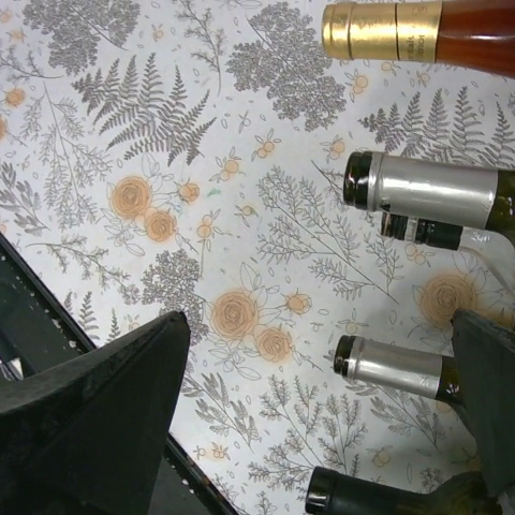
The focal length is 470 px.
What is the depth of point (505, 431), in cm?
10.6
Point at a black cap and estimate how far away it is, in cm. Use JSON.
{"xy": [359, 158], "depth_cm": 22.2}
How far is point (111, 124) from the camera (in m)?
0.43
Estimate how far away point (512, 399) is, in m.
0.10
